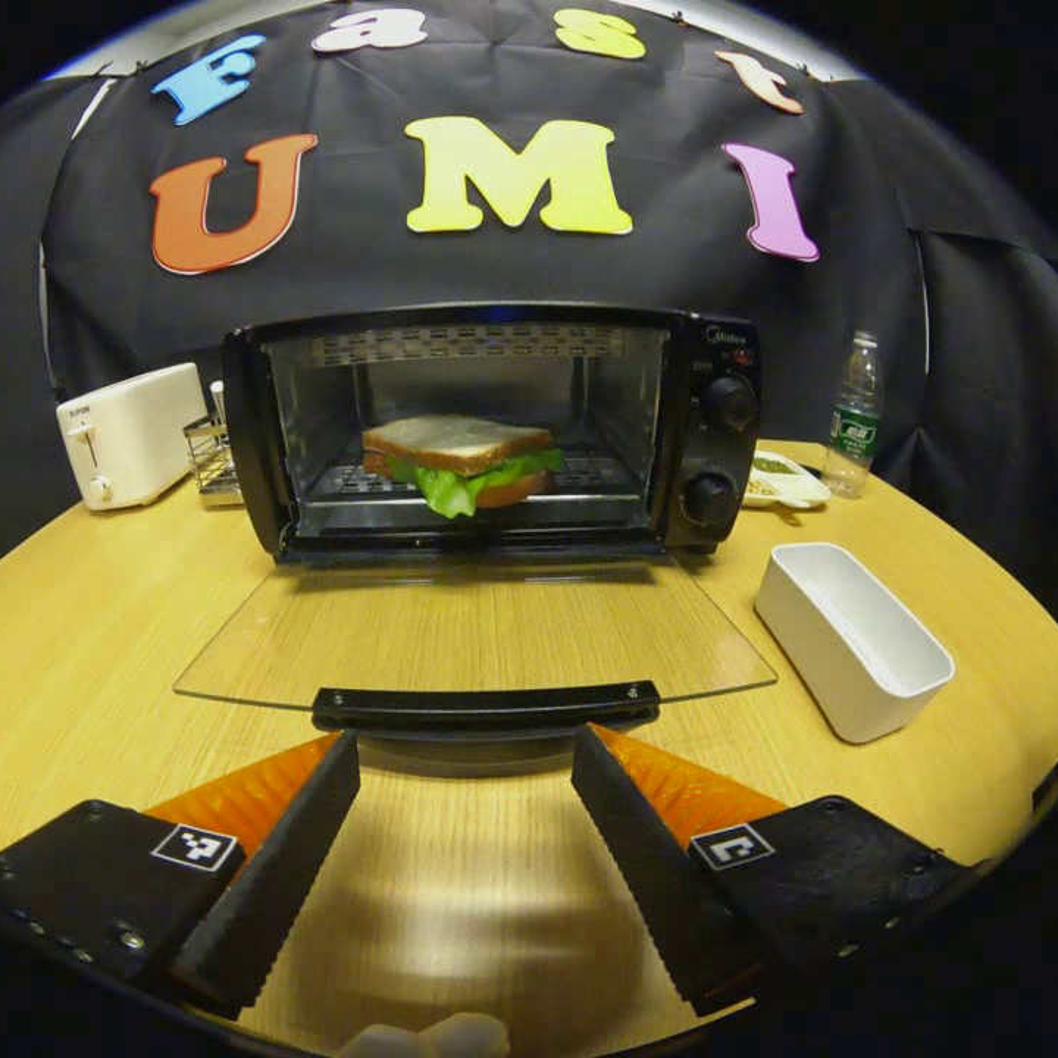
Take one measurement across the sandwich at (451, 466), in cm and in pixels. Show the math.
True size ≈ 13.7 cm
Edges: (363, 466), (562, 466)
Size in the image = 562 - 363 = 199 px
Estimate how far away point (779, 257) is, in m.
0.492
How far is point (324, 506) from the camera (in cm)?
30.9
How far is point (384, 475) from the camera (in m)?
0.320
